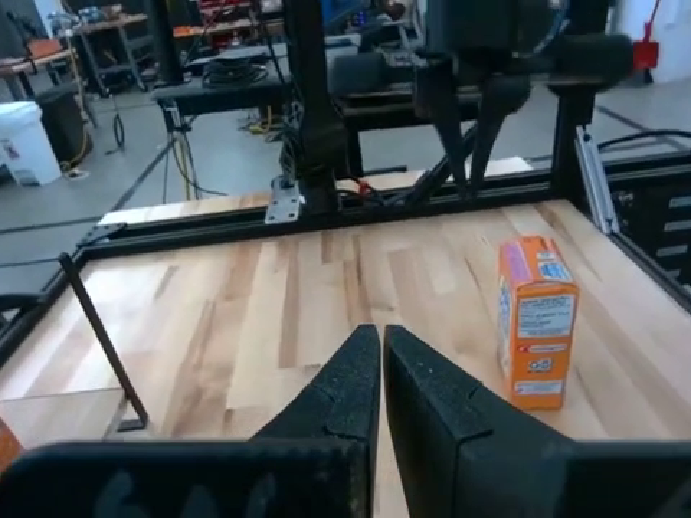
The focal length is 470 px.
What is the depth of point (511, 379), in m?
0.365
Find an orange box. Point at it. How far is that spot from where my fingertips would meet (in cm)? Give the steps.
Where the fingertips would meet: at (381, 344), depth ≈ 11.0 cm
Orange box: at (540, 294), depth ≈ 32.2 cm
Ahead = object depth - fingertip depth = 32.2 - 11.0 = 21.2 cm
Right of the fingertips ≈ 13.0 cm
Down from the fingertips ≈ 0.2 cm
Total distance = sqrt(ahead^2 + right^2 + down^2) = sqrt(21.2^2 + 13.0^2 + 0.2^2) = 24.9 cm
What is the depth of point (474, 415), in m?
0.064
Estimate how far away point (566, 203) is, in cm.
66.8
